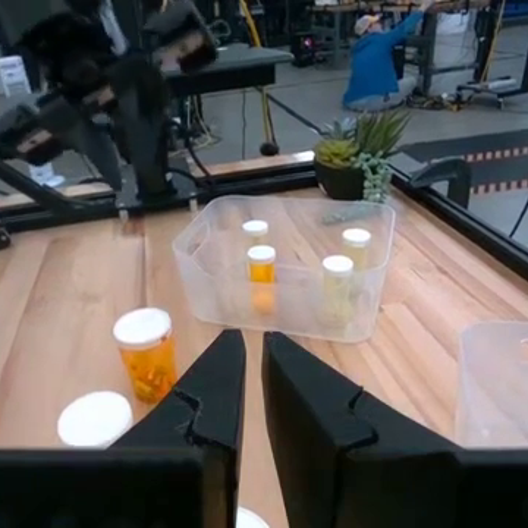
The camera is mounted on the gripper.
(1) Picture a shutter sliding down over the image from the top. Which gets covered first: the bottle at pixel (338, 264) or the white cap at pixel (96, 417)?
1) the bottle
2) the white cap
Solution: 1) the bottle
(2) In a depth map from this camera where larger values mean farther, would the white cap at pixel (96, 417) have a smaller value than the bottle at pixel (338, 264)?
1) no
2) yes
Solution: 2) yes
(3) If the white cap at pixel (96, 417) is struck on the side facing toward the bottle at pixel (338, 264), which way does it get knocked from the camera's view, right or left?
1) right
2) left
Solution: 2) left
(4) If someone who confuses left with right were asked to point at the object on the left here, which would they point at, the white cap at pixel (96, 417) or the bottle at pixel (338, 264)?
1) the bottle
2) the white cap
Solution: 1) the bottle
